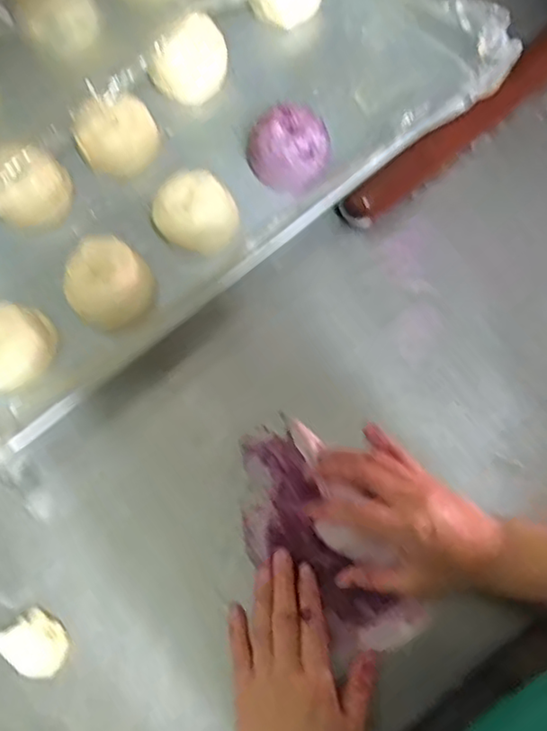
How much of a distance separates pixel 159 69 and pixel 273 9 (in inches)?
5.23

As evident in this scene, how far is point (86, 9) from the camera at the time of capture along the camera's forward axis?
2.003ft

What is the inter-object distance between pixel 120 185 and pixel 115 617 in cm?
36.8

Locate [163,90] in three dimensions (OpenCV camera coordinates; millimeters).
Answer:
(-105, -263, 615)

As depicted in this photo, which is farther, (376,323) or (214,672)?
(376,323)

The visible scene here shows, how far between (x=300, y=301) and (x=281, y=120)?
15.8 centimetres

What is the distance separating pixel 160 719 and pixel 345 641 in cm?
14.7

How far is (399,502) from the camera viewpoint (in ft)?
1.534

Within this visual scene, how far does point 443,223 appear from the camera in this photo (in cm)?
59.6

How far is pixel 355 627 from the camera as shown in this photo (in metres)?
0.491

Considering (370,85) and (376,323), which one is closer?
(376,323)

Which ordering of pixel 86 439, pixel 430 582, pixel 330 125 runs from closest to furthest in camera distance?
pixel 430 582 → pixel 86 439 → pixel 330 125

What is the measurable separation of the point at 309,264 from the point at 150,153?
0.584 ft

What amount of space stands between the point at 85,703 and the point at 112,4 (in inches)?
24.05

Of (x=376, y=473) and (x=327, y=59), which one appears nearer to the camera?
(x=376, y=473)

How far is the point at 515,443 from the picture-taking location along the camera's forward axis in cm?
53.0

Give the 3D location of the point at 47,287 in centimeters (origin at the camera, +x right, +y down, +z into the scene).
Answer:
(-19.6, -6.7, 56.0)

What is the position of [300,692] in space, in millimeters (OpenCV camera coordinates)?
(18, 226, 452)

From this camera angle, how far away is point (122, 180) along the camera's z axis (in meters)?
0.581

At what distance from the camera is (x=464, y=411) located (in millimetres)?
540

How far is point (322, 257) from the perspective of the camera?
1.862ft

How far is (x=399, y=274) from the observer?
1.892 feet

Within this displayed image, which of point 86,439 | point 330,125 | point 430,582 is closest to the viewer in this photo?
point 430,582
